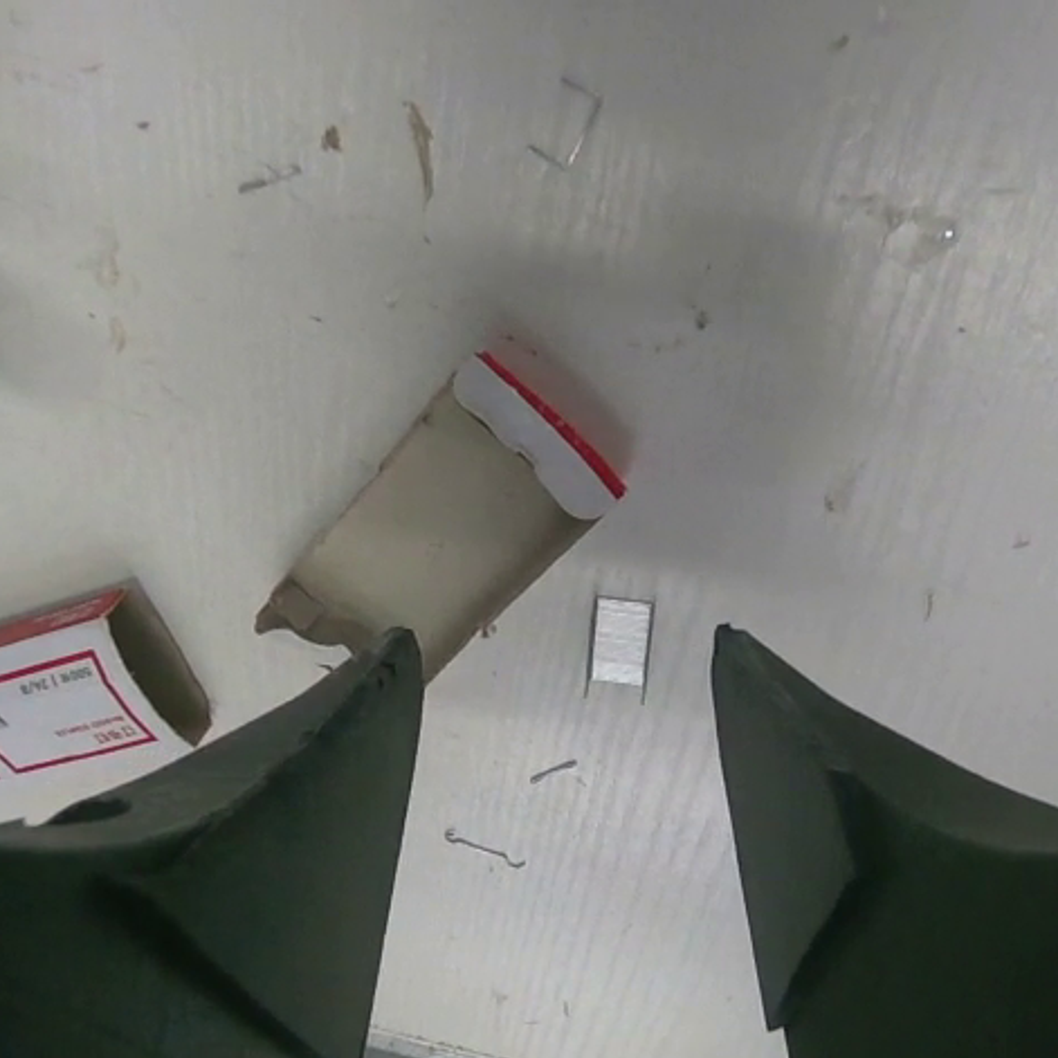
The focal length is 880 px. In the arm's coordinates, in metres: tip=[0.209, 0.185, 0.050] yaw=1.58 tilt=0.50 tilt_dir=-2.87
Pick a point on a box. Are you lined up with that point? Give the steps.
Box: at (70, 695)
Spot straight below the gripper: (592, 568)
Error right in the image: about -0.113 m
Error up in the image: about -0.031 m
Image right, in the arm's axes = (cos(yaw), sin(yaw)) = (cos(1.58), sin(1.58)) = (-0.009, 1.000)
Image up, in the arm's axes = (-sin(yaw), cos(yaw)) = (-1.000, -0.009)
Move = error right * image right + error up * image up = -0.113 * (-0.009, 1.000) + (-0.031) * (-1.000, -0.009) = (0.032, -0.113) m
Target = tip + move = (0.209, 0.185) + (0.032, -0.113) = (0.241, 0.072) m
Length of the move = sqrt(0.032^2 + (-0.113)^2) = 0.117 m
Lined up (within 0.02 m)? 0.117 >= 0.02, so no
